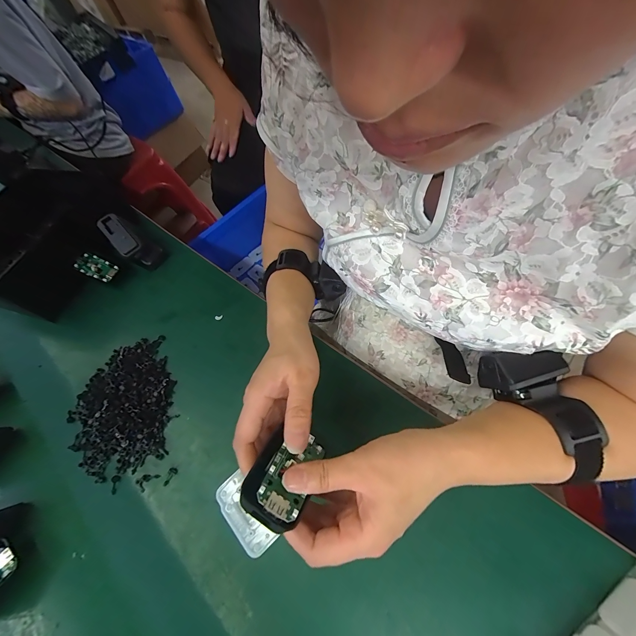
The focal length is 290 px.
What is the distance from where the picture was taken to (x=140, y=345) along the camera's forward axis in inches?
14.87

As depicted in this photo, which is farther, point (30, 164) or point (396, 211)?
point (30, 164)

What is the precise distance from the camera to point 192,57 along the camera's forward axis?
675 mm

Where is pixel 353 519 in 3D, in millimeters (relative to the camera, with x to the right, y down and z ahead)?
(23, 128, 182)

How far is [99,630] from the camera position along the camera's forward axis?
25.5 centimetres

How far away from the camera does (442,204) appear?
172mm

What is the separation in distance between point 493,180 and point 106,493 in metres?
0.430

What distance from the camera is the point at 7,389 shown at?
14.95 inches

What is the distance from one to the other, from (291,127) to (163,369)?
30.5 cm

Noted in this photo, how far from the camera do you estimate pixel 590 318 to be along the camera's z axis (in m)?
0.167

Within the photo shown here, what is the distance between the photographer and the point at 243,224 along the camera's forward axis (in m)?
0.774

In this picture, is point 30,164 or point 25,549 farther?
point 30,164

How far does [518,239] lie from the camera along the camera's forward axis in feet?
0.552

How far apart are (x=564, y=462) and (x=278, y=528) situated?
19.7 cm

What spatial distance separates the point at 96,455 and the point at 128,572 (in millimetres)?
117

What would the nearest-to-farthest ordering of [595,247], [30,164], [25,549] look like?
1. [595,247]
2. [25,549]
3. [30,164]

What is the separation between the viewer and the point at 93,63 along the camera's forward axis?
85.0 cm

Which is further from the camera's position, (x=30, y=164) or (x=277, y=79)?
(x=30, y=164)

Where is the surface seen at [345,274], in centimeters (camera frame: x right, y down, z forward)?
(2.7, -4.4, 28.4)

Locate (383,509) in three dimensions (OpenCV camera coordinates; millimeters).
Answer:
(40, 116, 173)

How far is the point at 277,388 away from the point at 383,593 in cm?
18.4

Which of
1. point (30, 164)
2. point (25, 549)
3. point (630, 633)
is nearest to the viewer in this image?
point (630, 633)

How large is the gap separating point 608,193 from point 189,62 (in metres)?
0.898
